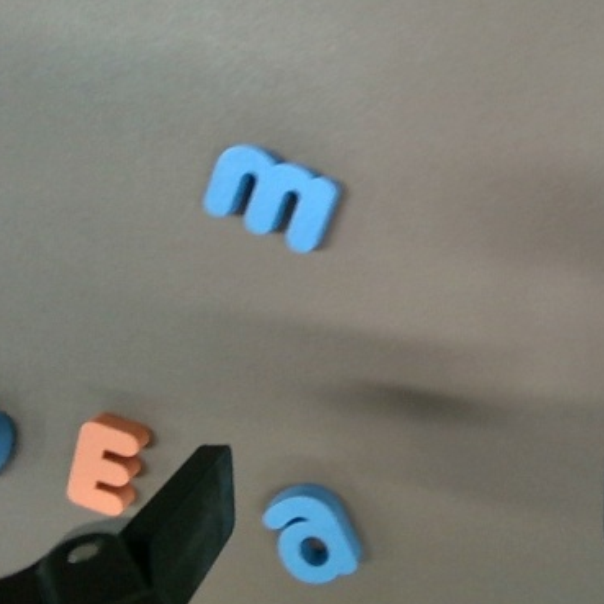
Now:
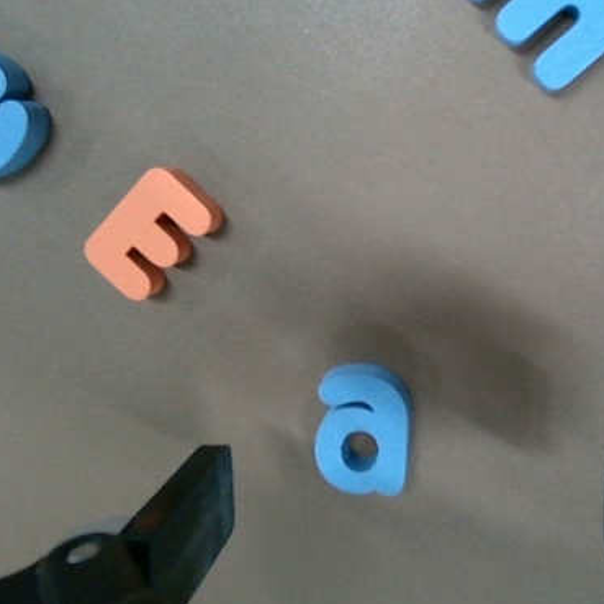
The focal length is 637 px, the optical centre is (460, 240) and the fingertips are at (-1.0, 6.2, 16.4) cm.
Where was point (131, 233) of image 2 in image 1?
[91, 472]
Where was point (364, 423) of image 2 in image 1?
[307, 530]
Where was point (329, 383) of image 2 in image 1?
[270, 514]
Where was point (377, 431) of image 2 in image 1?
[317, 533]
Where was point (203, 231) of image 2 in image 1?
[137, 449]
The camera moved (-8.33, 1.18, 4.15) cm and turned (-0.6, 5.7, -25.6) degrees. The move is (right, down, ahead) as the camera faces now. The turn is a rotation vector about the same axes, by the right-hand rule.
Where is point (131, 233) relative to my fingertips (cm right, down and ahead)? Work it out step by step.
Match in image 1: (91, 472)
Lens distortion: small
Corrected for the turn = (91, 472) rotated by (0.6, -5.7, 25.6) degrees = (-66, 272)
Disparity in x = -66 - 131 = -197 px
Pixels from centre = -66 - 460 = -526 px
Depth = (focal length * move right - pixels from centre * move ahead) / disparity = (637 * (-8.33) - (-526) * 4.15) / (-197) = (-5306.21 - (-2182.9)) / (-197) = -3123.31 / (-197) = 15.9 cm
Right of the camera = (x - centre x) * depth / focal length = (131 - 460) * 15.9 / 637 = -8.2 cm
Down from the camera = (y - centre y) * depth / focal length = (233 - 240) * 15.9 / 637 = -0.2 cm
From the fingertips = (right, down, depth) - fingertips = (-8.2, -0.2, 15.9) - (-1.0, 6.2, 16.4) = (-7.2, -6.4, -0.5) cm
Between the fingers? no
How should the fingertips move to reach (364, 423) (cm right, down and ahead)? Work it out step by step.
Match in image 1: (307, 530)
Lens distortion: small
Corrected for the turn = (307, 530) rotated by (0.6, -5.7, 25.6) degrees = (126, 421)
Disparity in x = 126 - 364 = -238 px
Pixels from centre = 126 - 460 = -334 px
Depth = (focal length * move right - pixels from centre * move ahead) / disparity = (637 * (-8.33) - (-334) * 4.15) / (-238) = (-5306.21 - (-1386.1)) / (-238) = -3920.11 / (-238) = 16.5 cm
Right of the camera = (x - centre x) * depth / focal length = (364 - 460) * 16.5 / 637 = -2.5 cm
Down from the camera = (y - centre y) * depth / focal length = (423 - 240) * 16.5 / 637 = 4.7 cm
From the fingertips = (right, down, depth) - fingertips = (-2.5, 4.7, 16.5) - (-1.0, 6.2, 16.4) = (-1.5, -1.5, 0.1) cm
Between the fingers? maybe
